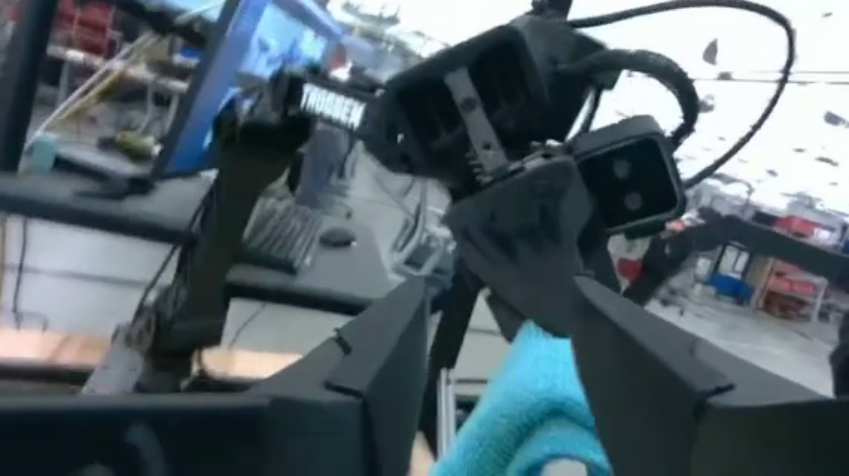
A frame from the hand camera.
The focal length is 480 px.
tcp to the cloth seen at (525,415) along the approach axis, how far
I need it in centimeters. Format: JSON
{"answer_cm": 1.3}

